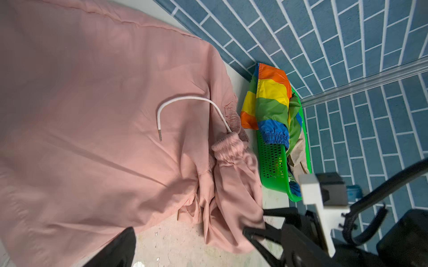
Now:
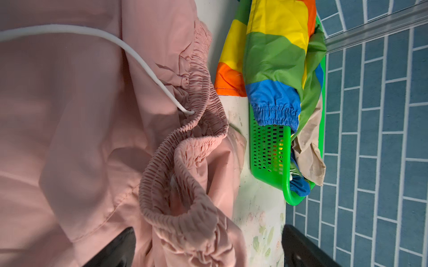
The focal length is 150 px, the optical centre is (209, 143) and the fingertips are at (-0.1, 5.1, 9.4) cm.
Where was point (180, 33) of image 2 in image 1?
[227, 98]
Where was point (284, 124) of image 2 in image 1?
[281, 143]
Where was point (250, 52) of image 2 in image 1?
[259, 106]
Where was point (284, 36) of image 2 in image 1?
[275, 99]
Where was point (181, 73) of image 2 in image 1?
[226, 115]
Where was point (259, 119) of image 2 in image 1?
[266, 140]
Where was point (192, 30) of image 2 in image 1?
[231, 96]
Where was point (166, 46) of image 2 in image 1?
[221, 103]
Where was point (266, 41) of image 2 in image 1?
[266, 102]
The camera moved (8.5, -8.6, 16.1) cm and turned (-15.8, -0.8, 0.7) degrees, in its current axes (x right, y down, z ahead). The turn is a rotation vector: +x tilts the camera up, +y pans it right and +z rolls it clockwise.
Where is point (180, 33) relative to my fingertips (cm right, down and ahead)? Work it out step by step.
Match in image 1: (227, 98)
Lens distortion: small
Without the rotation = (227, 98) rotated by (15.8, 0.8, -0.7) degrees = (231, 47)
Shift in x = 231 - 180 = 51 px
Pixels from centre = 231 - 209 = 22 px
Depth = (focal length * move right - pixels from centre * move ahead) / shift = (150 * 8.5 - 22 * 16.1) / 51 = (1275 - 354.2) / 51 = 920.8 / 51 = 18.1 cm
Right of the camera ≈ -3.4 cm
Down from the camera ≈ -12.4 cm
From the fingertips = (right, down, depth) - fingertips = (-3.4, -12.4, 18.1) - (-0.1, 5.1, 9.4) = (-3.3, -17.5, 8.7) cm
If I closed now, would that point be between the fingertips? no
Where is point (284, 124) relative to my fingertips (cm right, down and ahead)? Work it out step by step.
Match in image 1: (281, 143)
Lens distortion: small
Without the rotation = (281, 143) rotated by (15.8, 0.8, -0.7) degrees = (286, 99)
Shift in y = 99 - 124 = -25 px
Pixels from centre = 99 - 143 = -44 px
Depth = (focal length * move down - pixels from centre * move ahead) / shift = (150 * (-8.6) - (-44) * 16.1) / (-25) = (-1290 - (-708.4)) / (-25) = -581.6 / (-25) = 23.3 cm
Right of the camera ≈ 11.8 cm
Down from the camera ≈ -2.8 cm
From the fingertips = (right, down, depth) - fingertips = (11.8, -2.8, 23.3) - (-0.1, 5.1, 9.4) = (11.9, -7.9, 13.9) cm
If I closed now, would that point be between the fingertips? no
